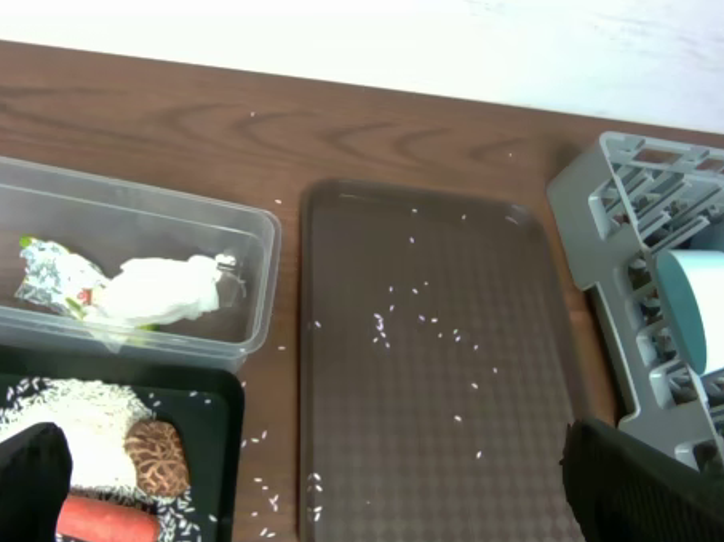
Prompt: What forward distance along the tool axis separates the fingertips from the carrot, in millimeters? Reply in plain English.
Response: Still 173 millimetres.

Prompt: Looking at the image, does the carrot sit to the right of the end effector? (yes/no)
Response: No

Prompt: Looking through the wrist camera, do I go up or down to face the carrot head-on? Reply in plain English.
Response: Direction: down.

